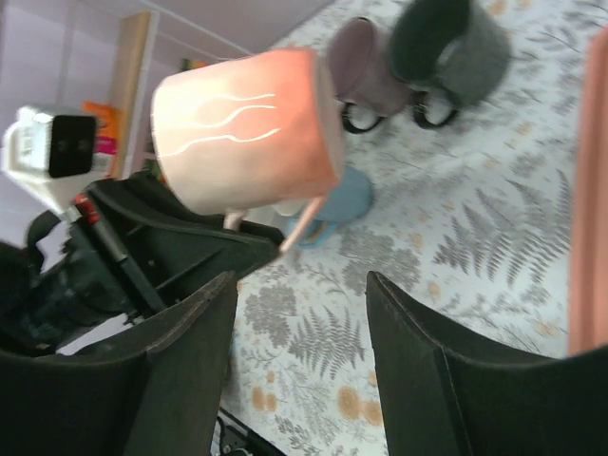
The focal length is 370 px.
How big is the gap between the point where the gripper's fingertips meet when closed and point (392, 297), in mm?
46

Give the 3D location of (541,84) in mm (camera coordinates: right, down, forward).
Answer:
(216, -135, 337)

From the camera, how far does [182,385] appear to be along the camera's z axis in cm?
8.4

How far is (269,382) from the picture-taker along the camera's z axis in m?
0.607

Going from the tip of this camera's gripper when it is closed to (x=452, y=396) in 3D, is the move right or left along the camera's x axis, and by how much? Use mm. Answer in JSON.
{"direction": "right", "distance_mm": 26}

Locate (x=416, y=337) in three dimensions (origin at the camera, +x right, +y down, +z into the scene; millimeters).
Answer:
(25, 24, 83)

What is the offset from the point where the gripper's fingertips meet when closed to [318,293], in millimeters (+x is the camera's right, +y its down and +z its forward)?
(22, 69, 390)

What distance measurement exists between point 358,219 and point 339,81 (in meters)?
0.174

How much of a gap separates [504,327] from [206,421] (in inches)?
12.51

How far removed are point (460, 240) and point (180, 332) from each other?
0.351 metres

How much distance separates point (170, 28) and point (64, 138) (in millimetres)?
526

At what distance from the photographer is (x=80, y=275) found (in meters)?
0.246

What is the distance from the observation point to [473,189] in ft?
1.237

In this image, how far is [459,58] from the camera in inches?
12.43

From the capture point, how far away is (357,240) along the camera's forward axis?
493 mm

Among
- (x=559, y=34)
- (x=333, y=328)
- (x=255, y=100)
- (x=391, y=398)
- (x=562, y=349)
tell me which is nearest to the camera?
(x=391, y=398)

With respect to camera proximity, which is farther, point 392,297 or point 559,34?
point 559,34

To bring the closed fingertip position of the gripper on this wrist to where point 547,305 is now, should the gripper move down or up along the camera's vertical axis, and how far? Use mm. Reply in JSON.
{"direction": "down", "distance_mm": 43}

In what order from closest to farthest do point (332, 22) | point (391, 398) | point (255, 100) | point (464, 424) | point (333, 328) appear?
1. point (464, 424)
2. point (391, 398)
3. point (255, 100)
4. point (333, 328)
5. point (332, 22)

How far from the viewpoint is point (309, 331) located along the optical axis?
0.547 metres

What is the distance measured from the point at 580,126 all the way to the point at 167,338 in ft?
1.074

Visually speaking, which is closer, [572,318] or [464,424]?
[464,424]

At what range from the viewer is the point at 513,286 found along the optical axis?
0.338m

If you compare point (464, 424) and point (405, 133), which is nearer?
point (464, 424)

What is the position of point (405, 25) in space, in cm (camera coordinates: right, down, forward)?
(10.0, -20.5, 36.7)

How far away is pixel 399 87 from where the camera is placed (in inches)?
16.80

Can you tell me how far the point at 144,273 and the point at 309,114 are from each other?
5.55 inches
